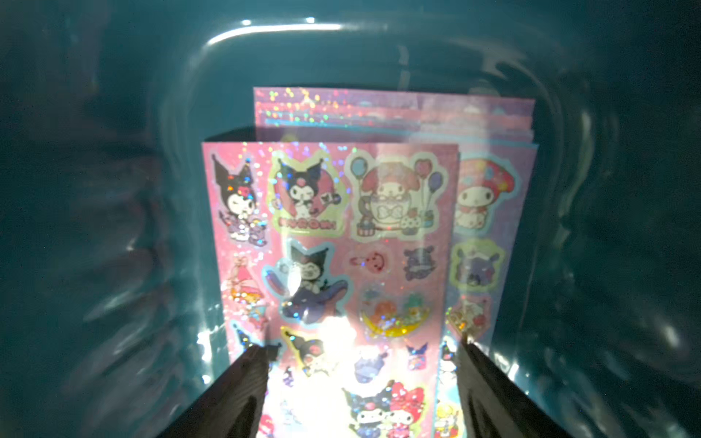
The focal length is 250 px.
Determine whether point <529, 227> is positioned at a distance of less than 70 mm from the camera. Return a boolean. false
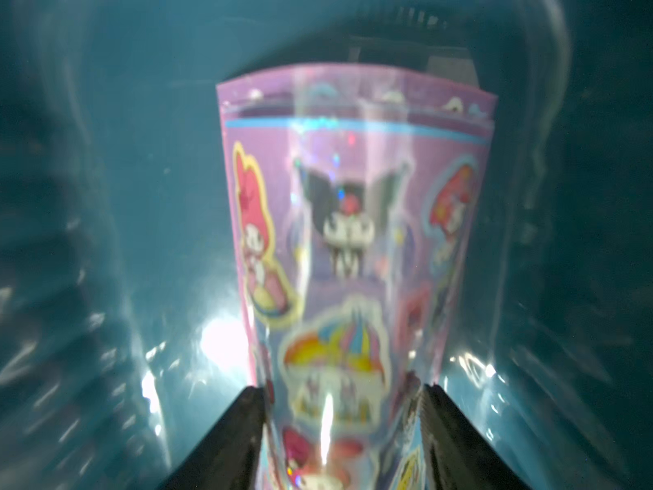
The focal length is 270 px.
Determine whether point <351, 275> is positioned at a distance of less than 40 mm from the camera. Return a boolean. false
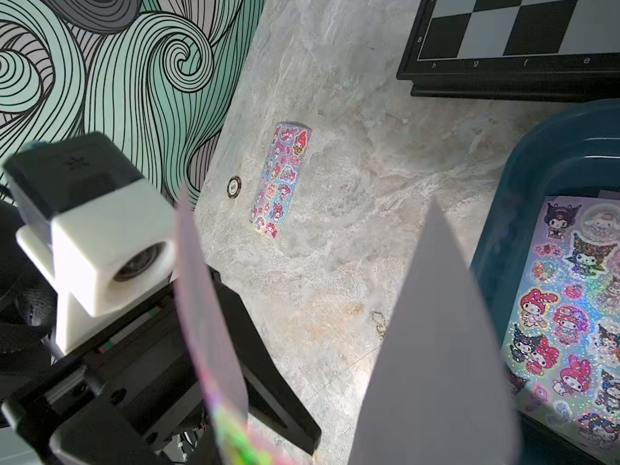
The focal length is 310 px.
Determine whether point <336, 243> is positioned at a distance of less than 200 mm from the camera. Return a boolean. false
